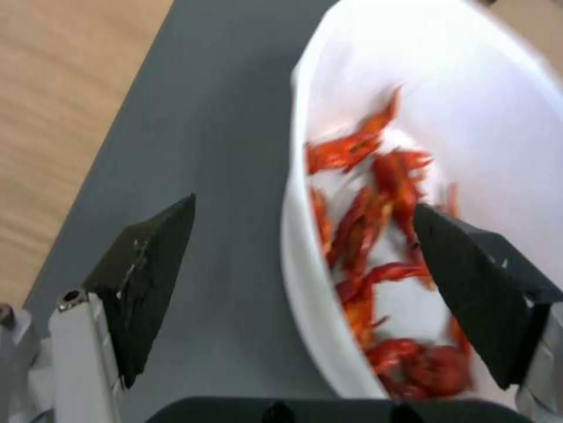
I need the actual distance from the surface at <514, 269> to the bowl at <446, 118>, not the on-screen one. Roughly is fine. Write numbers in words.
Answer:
Eighteen centimetres
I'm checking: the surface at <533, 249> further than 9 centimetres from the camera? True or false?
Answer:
True
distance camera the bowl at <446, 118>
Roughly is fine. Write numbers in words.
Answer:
Twenty-three centimetres
